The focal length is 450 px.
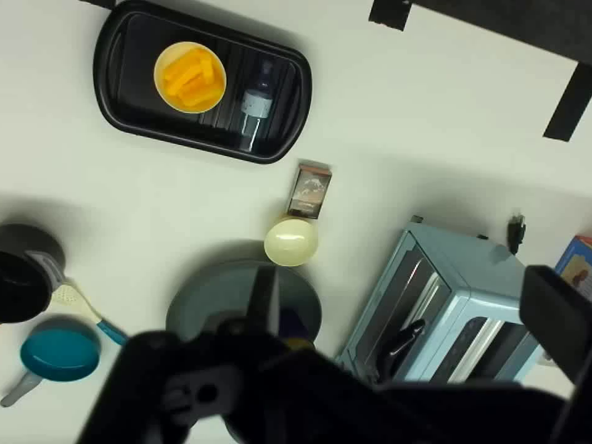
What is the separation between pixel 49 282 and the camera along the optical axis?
591 mm

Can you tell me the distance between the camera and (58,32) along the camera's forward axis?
0.527 metres

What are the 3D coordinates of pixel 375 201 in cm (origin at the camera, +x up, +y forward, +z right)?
(3.1, 69.9, 12.4)

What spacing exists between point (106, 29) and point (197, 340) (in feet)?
1.635

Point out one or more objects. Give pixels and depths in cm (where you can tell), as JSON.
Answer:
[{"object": "white bowl", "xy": [174, 54], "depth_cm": 53.6}, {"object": "black pot", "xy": [5, 284], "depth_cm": 65.0}, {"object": "small brown box", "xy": [309, 191], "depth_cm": 65.7}, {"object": "small clear bottle", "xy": [255, 105]}, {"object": "black tray", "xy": [129, 81], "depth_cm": 55.8}]

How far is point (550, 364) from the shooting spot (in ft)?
3.039

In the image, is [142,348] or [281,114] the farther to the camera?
[281,114]

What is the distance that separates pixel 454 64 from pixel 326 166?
0.728 ft

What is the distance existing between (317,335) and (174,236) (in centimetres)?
32.0

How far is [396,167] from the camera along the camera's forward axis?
674 mm

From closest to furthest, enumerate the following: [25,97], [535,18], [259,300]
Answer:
[259,300] → [25,97] → [535,18]

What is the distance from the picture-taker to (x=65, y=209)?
2.077ft

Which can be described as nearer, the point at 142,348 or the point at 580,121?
the point at 142,348

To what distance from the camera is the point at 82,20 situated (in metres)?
0.525

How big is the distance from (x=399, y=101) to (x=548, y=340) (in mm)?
531

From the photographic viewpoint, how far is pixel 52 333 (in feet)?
2.344

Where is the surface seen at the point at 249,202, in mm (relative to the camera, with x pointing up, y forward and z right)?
(29, 667, -68)

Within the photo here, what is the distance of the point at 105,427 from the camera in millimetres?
84
